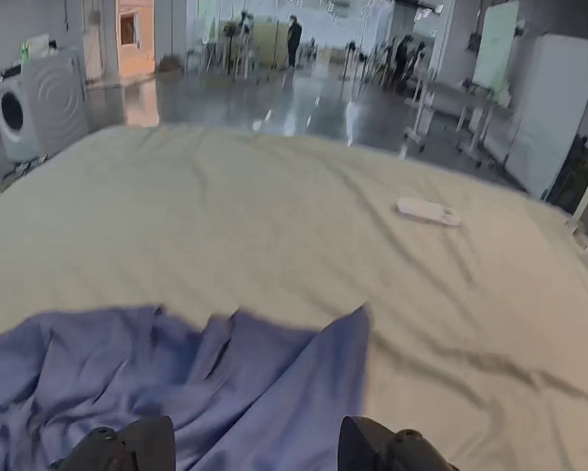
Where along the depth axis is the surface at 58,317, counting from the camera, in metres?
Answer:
0.282m
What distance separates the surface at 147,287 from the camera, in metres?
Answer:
0.361m
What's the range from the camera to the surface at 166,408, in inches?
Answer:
9.0in
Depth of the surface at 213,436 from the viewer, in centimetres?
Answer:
22.1cm
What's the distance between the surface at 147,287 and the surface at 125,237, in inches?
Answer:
5.1in
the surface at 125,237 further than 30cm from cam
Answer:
Yep
